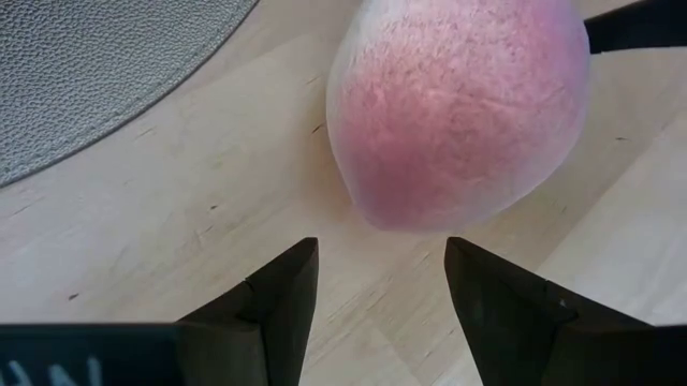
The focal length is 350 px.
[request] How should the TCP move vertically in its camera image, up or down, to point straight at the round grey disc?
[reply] Up.
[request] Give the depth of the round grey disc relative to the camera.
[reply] The round grey disc sits about 11.3 cm away.
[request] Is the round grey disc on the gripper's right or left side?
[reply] Left, no doubt.
